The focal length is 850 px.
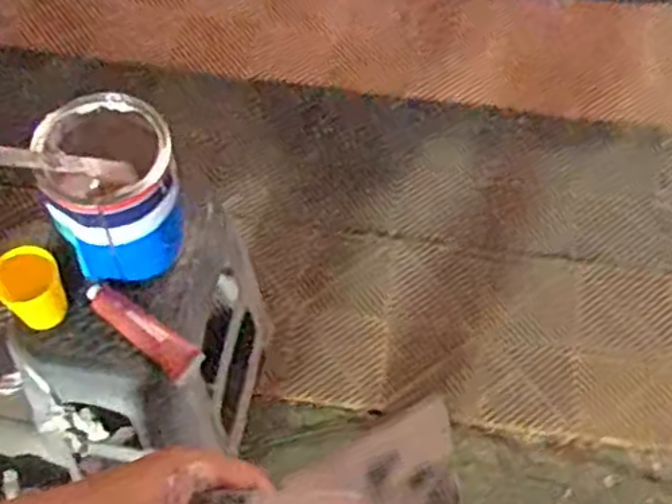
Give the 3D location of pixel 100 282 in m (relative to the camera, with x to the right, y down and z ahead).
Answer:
(-0.312, 0.040, 1.117)

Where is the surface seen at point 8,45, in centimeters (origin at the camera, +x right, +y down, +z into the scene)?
(-84.0, -53.1, 216.1)

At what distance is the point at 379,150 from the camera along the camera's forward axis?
6.900 feet

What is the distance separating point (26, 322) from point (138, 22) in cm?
123.1

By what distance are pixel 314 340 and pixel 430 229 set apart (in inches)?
15.83

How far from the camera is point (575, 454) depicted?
169.8 centimetres

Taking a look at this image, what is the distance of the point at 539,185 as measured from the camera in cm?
204.0

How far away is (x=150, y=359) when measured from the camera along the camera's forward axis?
3.601ft

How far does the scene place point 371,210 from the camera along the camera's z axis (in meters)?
2.019

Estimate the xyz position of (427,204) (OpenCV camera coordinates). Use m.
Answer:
(0.218, -0.114, 2.033)

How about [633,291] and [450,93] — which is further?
[450,93]

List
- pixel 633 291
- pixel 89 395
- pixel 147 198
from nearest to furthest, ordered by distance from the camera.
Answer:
1. pixel 147 198
2. pixel 89 395
3. pixel 633 291

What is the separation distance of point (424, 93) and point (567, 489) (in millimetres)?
1059

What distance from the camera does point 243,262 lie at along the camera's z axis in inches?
62.40

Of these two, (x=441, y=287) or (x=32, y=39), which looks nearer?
(x=441, y=287)

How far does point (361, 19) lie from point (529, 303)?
927mm

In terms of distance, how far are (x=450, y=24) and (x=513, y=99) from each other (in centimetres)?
30.0

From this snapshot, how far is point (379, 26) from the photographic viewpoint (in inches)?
90.74

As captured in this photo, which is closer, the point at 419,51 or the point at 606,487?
the point at 606,487

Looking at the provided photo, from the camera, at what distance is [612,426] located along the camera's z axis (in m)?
1.724

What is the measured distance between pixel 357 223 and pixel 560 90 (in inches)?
25.97

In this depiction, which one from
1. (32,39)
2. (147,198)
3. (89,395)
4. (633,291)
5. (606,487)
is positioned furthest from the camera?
(32,39)

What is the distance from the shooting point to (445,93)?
87.24 inches
